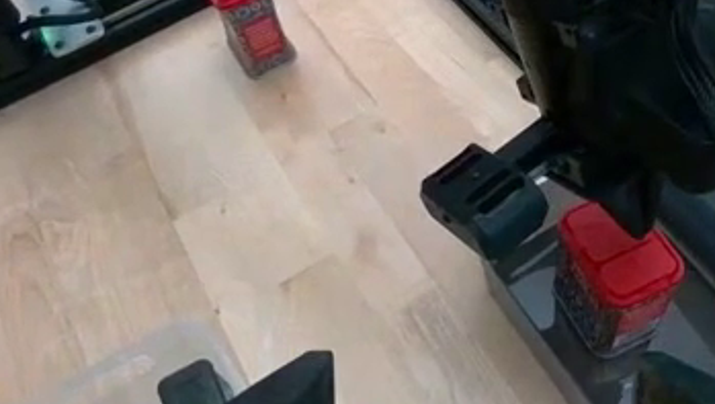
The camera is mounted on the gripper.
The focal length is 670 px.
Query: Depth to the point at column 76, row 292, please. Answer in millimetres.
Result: Its depth is about 507 mm.
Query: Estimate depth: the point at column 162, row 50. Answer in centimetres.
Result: Somewhere near 63.9 cm.
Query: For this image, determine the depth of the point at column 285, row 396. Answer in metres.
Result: 0.084 m.
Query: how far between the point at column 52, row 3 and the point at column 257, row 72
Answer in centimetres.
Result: Looks like 21.7 cm.
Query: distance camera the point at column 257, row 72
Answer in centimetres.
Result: I'd say 59.1 cm.
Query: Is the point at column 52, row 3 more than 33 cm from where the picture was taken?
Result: Yes.
